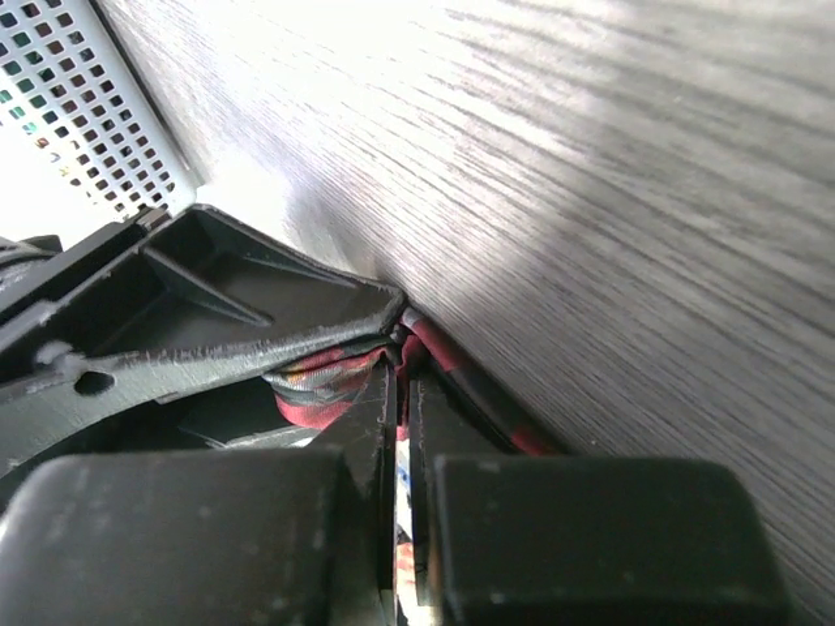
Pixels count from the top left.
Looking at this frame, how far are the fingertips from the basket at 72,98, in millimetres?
322 mm
